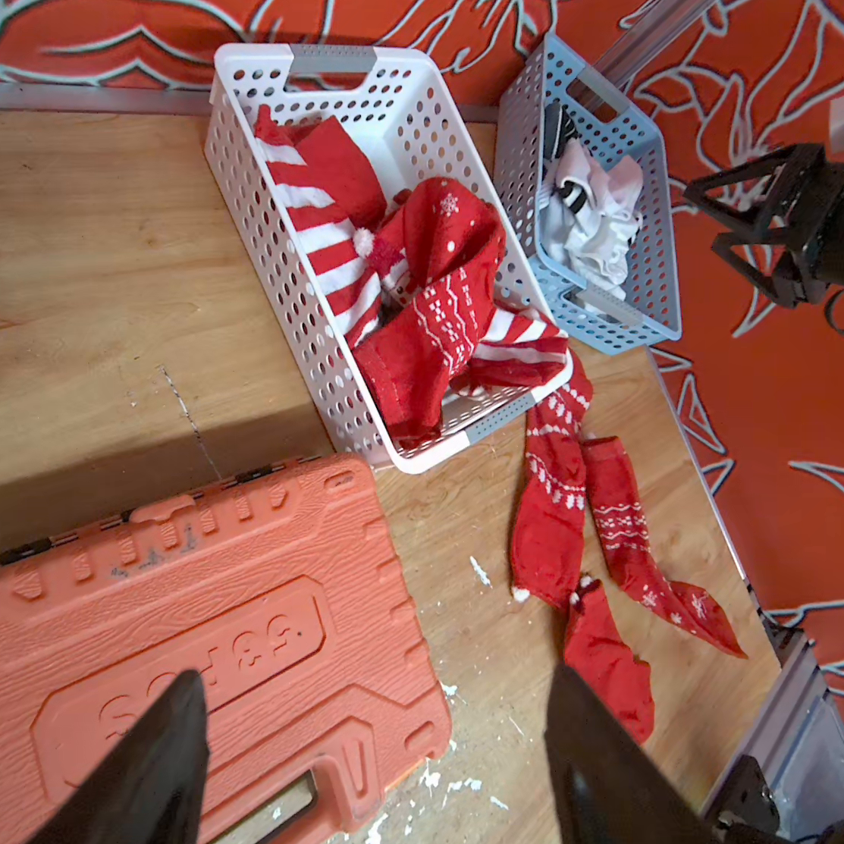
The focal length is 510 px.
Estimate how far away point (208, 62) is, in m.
0.42
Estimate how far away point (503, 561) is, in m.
0.45
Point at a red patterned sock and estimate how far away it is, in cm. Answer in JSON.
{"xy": [600, 657], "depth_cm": 46.1}
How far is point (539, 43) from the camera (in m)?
0.58
